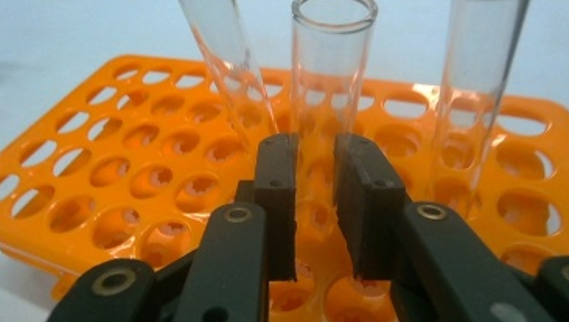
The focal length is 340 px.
Q: Which lies at a shorter distance from the camera: the orange rack at [125, 167] or point [524, 142]? Answer in JSON.
A: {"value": "point [524, 142]"}
Q: Order point [313, 8] and point [260, 83] by distance to the camera: which is closest? Answer in JSON.
A: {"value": "point [313, 8]"}
Q: At what distance from the camera does point [324, 282] appear in centimeters? A rough figure will do. Answer in JSON.
A: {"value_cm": 10}
Q: How far does point [470, 21] lie from the point of view of this shot in centimeters? A rough figure will do. Answer in JSON.
A: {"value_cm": 7}
Q: What is the depth value of point [429, 17] in centimeters? A rough figure will do. Answer in JSON.
A: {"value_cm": 29}
Q: The orange rack at [125, 167] to point [429, 17], how far in centimeters? A rough figure will do. Answer in JSON.
A: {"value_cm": 27}
Q: Looking at this photo, what's the depth of point [470, 106] in centimeters? A rough figure will do. Answer in JSON.
A: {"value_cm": 9}
Q: Estimate the true distance between point [524, 142] and point [313, 8]. I need it in centimeters. A rough figure will do. Answer in JSON.
A: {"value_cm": 10}
